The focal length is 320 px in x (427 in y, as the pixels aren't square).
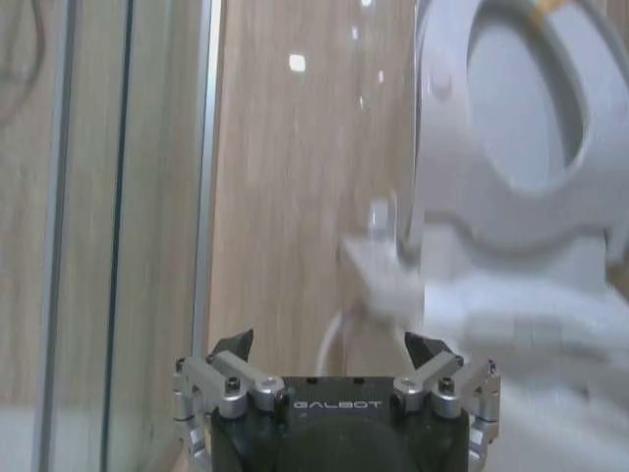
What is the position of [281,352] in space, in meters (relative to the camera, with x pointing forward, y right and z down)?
(0.799, -0.092, 0.208)

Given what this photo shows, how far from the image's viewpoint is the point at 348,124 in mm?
829

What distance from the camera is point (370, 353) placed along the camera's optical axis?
1.836ft

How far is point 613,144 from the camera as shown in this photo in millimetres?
491

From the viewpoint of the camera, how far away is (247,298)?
798 millimetres

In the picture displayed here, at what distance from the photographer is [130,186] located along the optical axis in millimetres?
511

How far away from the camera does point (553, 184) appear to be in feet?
1.654

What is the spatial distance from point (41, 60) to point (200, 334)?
2.097ft

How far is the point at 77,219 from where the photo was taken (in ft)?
1.287

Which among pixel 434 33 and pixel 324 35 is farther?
pixel 324 35

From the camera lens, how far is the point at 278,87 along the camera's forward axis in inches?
32.35

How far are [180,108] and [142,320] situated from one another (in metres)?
0.379

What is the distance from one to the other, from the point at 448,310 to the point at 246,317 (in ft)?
1.642

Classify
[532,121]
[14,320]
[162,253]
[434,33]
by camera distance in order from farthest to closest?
[14,320] > [162,253] > [532,121] > [434,33]

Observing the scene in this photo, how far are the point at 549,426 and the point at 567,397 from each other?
0.143 feet

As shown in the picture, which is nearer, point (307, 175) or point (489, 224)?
point (489, 224)

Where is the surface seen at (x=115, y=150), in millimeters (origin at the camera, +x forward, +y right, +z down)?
(459, -296, -101)

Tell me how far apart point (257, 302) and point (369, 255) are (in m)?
0.377

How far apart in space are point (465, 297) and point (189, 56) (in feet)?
2.399

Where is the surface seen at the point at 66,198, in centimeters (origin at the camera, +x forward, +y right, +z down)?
(38.0, -30.5, -4.1)

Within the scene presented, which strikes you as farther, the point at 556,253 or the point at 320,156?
the point at 320,156

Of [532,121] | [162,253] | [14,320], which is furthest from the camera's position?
[14,320]

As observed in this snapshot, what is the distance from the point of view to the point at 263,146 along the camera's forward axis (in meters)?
0.814
